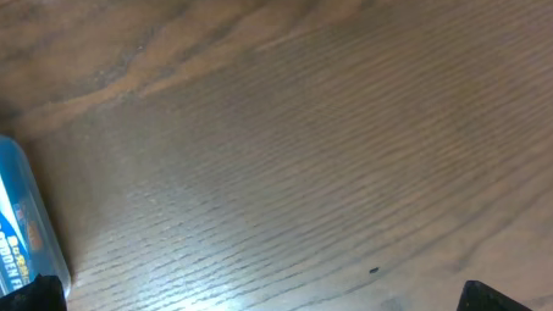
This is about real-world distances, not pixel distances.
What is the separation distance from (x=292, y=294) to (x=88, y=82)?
7.25 inches

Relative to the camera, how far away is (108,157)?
0.239m

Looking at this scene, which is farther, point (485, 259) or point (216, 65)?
point (485, 259)

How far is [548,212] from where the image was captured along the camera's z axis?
0.263m

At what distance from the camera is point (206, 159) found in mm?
244

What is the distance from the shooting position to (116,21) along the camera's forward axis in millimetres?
231

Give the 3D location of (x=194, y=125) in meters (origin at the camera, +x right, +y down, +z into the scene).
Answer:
(-0.050, -0.019, 0.241)

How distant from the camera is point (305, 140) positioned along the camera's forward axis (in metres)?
0.247

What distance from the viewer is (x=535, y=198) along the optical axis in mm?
262

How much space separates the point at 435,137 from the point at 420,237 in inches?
2.56

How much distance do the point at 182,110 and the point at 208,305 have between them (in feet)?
0.416

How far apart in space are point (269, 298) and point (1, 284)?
0.153m

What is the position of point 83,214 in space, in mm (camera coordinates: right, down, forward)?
(-121, 37, 242)

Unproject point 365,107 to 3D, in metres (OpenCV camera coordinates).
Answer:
(0.055, -0.029, 0.247)

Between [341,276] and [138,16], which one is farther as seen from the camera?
[341,276]

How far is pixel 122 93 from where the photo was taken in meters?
0.236

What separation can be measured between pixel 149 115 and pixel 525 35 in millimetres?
235

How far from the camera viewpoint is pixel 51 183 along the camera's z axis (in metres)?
0.238

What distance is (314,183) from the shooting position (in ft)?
0.821
